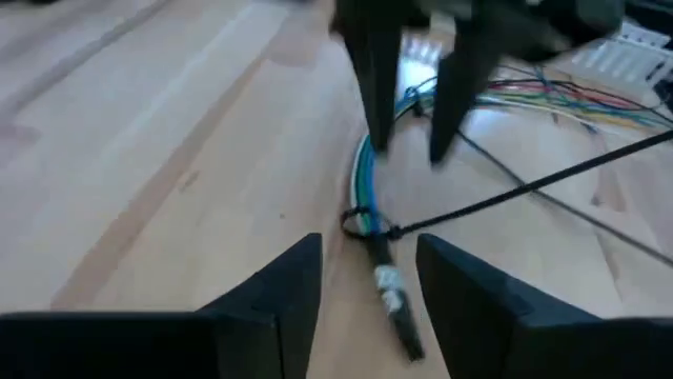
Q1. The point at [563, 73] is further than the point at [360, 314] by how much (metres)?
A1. 0.204

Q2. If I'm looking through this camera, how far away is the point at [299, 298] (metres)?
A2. 0.069

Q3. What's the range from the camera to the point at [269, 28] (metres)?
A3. 0.339

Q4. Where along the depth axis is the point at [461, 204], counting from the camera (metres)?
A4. 0.226

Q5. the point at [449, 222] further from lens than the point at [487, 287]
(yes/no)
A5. Yes.

